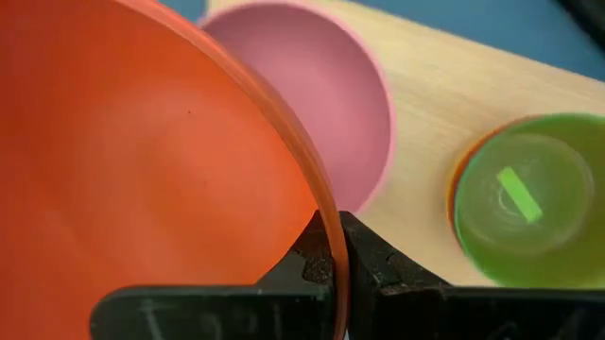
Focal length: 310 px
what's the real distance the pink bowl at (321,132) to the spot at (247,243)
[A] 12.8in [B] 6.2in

B

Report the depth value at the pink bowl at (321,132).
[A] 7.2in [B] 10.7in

B

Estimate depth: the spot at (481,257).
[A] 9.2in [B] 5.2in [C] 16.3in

A

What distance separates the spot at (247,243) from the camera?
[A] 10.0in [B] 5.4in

B

